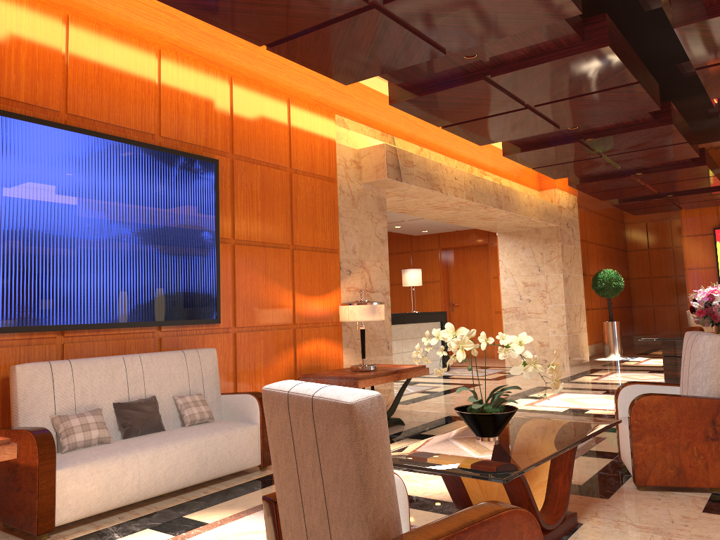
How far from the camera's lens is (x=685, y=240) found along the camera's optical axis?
597 inches

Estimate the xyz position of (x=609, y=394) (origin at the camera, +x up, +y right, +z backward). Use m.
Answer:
(-1.95, 3.25, -8.11)

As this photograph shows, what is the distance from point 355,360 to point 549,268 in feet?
21.4

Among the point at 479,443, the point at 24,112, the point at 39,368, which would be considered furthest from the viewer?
the point at 24,112

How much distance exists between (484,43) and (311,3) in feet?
5.55

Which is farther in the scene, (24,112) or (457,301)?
(457,301)

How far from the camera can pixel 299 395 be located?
186 centimetres

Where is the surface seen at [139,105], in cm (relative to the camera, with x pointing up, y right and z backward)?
(112, -177, -501)

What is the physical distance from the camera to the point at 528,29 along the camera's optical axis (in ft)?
15.6

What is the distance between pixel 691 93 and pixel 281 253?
6.66 m

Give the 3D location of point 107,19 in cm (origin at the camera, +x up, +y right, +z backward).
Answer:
(177, -198, -487)

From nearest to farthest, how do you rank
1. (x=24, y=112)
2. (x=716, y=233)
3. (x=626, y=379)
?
(x=24, y=112) < (x=626, y=379) < (x=716, y=233)

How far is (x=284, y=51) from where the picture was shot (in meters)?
5.00

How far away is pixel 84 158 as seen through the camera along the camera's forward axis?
14.8ft

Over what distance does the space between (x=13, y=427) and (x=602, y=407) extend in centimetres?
598

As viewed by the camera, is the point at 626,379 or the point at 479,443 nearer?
the point at 479,443

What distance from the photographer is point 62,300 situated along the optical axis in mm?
4290

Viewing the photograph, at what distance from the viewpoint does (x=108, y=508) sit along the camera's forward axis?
12.2ft

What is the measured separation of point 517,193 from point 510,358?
3822 millimetres

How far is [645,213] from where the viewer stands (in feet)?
48.6

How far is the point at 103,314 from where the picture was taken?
4.53 meters

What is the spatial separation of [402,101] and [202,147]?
2.06 meters

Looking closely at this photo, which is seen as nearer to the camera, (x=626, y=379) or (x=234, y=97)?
(x=234, y=97)
